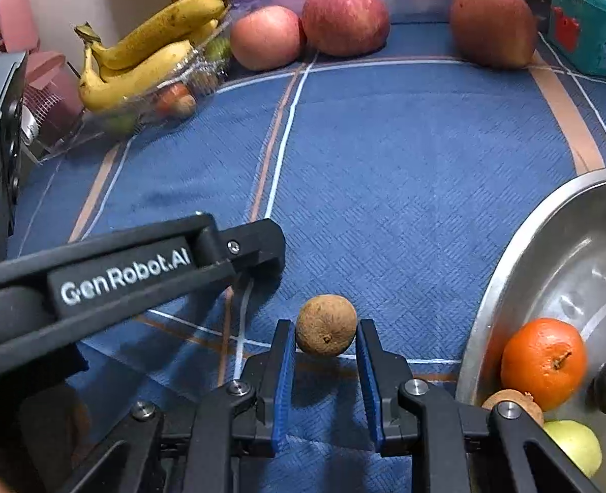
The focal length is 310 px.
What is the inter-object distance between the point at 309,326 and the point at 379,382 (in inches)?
1.72

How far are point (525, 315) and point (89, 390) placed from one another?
0.943ft

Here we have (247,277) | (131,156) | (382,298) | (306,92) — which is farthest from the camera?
(131,156)

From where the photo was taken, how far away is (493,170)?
0.150 meters

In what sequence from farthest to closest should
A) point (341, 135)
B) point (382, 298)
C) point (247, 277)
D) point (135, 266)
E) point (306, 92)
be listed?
1. point (306, 92)
2. point (341, 135)
3. point (247, 277)
4. point (382, 298)
5. point (135, 266)

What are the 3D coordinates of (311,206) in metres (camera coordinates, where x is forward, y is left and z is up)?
(0.182, -0.005, 0.023)

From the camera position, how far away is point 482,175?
0.152 metres

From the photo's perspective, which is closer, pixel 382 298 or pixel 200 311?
pixel 382 298

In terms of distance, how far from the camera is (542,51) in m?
0.183

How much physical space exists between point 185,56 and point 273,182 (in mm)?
159

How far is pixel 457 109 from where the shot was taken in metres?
0.177

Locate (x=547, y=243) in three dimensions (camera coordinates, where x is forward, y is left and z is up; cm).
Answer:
(10.8, -10.8, 0.2)

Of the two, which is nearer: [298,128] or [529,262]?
[529,262]

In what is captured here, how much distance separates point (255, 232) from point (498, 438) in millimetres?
127

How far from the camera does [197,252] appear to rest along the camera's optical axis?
115 mm

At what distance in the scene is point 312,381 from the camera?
141mm

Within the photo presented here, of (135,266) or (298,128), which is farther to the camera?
(298,128)

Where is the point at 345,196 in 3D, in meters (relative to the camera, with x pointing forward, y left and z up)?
(0.177, -0.025, 0.029)

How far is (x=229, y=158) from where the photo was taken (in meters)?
0.225

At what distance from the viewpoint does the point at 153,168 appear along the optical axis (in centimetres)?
25.9

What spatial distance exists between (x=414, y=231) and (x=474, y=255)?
1.33 inches

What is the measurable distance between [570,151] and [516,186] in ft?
0.175

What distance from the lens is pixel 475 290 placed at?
0.131 m
